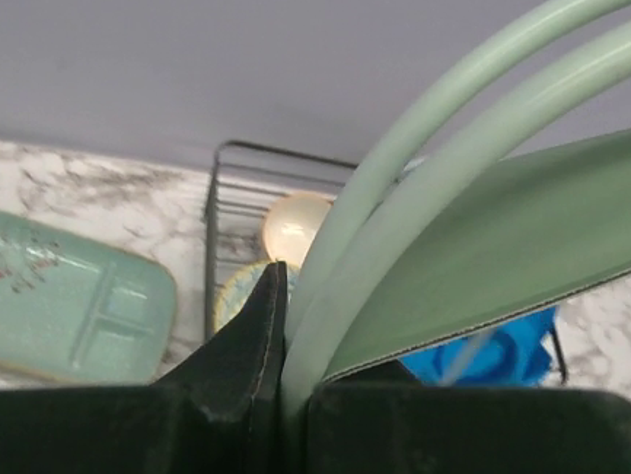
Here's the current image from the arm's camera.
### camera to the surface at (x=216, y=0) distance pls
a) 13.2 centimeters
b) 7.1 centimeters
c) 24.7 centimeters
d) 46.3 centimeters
d) 46.3 centimeters

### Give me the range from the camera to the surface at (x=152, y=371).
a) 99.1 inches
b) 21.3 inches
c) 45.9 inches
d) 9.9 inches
b) 21.3 inches

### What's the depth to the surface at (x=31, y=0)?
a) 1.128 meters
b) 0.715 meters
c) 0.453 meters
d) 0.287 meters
c) 0.453 meters

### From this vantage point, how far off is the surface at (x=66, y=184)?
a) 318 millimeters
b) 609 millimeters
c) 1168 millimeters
b) 609 millimeters

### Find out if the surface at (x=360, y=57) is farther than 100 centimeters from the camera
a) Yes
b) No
b) No

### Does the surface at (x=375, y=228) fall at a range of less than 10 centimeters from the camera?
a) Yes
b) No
a) Yes

